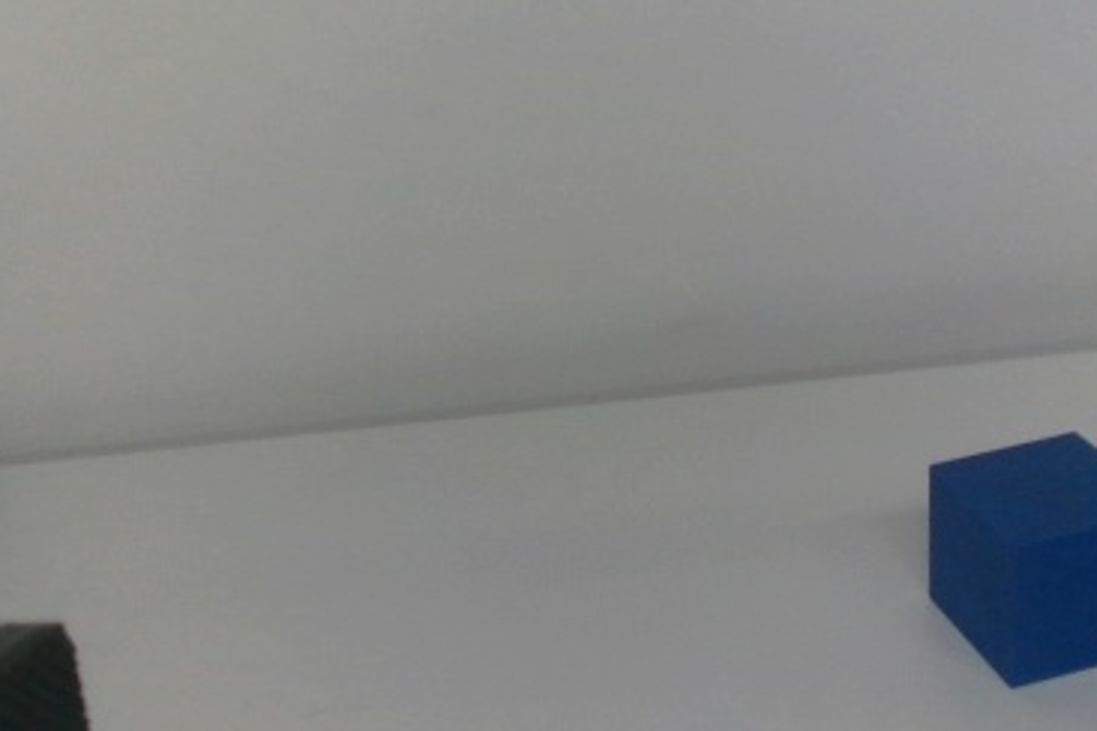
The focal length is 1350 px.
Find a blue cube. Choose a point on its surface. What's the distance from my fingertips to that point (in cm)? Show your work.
Where the fingertips would meet: pixel (620, 698), depth ≈ 11.9 cm
Blue cube: pixel (1053, 528), depth ≈ 38.8 cm
Ahead = object depth - fingertip depth = 38.8 - 11.9 = 26.9 cm
Right of the fingertips ≈ 13.2 cm
Down from the fingertips ≈ 1.6 cm
Distance = sqrt(ahead^2 + right^2 + down^2) = sqrt(26.9^2 + 13.2^2 + 1.6^2) = 30.0 cm
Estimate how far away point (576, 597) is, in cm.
46.7
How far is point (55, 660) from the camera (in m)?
0.113
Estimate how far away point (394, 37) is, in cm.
57.3
